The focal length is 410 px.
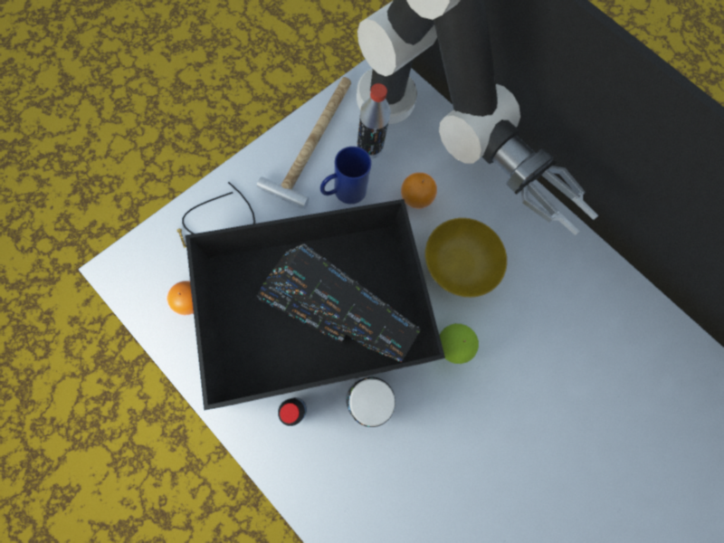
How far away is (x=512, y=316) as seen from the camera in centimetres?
84.6

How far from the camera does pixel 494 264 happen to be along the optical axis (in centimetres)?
84.6

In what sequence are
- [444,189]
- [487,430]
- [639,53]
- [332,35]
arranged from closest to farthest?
[639,53]
[487,430]
[444,189]
[332,35]

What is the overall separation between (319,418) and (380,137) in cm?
57.3

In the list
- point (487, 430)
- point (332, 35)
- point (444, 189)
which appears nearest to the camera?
point (487, 430)

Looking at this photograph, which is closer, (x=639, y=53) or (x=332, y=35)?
(x=639, y=53)

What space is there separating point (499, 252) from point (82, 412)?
52.38 inches

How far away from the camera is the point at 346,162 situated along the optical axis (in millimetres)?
850

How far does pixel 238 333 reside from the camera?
2.605 feet

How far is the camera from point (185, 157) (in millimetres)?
1549

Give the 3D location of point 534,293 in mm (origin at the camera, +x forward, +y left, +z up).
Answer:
(863, -364, -47)

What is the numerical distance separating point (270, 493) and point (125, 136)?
1.44 metres

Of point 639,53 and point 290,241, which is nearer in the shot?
point 639,53

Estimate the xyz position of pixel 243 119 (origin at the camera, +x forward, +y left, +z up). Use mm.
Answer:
(1613, 466, 601)

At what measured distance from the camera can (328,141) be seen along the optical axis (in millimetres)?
928

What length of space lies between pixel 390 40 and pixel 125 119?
129.2 cm

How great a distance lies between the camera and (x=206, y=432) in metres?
1.29

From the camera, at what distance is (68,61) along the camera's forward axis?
64.11 inches

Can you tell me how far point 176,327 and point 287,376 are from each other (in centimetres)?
23.7

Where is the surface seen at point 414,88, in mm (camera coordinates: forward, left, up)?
(942, -122, 422)

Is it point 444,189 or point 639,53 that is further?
point 444,189

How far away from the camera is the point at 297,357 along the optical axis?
78.9 cm

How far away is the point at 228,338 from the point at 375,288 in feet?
1.00
